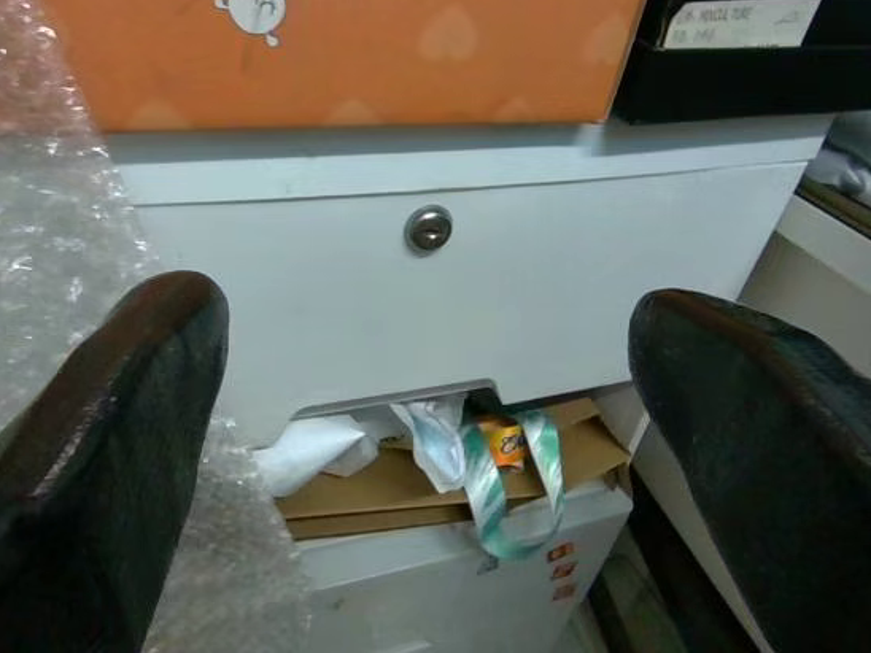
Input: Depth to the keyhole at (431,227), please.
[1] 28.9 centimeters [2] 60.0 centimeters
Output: 1
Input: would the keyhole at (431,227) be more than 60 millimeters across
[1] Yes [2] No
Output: 2
